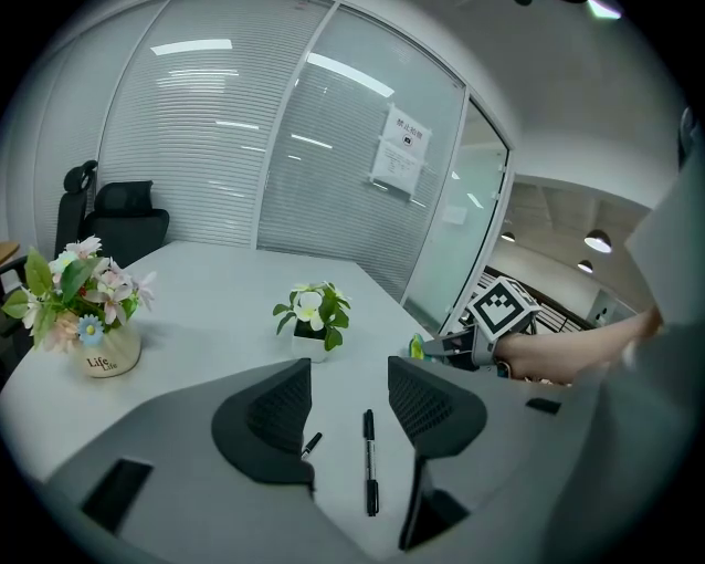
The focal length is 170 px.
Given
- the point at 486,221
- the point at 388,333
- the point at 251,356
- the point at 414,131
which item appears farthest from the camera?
the point at 486,221

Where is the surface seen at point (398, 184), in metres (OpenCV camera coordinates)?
(0.279, -0.593, 0.903)

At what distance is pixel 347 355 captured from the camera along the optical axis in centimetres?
33.7

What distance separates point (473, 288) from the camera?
5.728 ft

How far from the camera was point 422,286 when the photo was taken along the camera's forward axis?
222.0cm

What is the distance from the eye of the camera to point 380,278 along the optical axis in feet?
3.859

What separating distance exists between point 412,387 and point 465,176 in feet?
7.772

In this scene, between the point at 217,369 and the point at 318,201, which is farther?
the point at 318,201

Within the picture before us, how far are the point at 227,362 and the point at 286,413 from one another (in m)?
0.258

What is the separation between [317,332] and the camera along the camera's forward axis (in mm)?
281

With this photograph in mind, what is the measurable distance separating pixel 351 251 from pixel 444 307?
160.6cm

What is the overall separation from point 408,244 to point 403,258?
0.102 metres

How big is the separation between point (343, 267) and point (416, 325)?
1.596 feet

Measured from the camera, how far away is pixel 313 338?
26.4cm

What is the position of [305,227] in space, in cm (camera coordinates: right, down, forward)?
(-24.9, -29.0, 83.9)

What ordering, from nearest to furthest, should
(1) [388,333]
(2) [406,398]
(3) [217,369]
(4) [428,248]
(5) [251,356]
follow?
(2) [406,398] < (3) [217,369] < (5) [251,356] < (1) [388,333] < (4) [428,248]

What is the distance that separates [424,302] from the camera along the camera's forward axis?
219.3cm

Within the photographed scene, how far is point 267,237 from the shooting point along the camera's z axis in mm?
782

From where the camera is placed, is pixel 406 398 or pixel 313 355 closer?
pixel 406 398

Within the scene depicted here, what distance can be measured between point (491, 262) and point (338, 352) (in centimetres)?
521.0

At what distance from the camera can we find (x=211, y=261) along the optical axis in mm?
521

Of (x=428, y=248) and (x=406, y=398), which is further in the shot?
(x=428, y=248)

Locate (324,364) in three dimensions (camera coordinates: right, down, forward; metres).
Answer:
(-0.054, 0.159, 0.300)
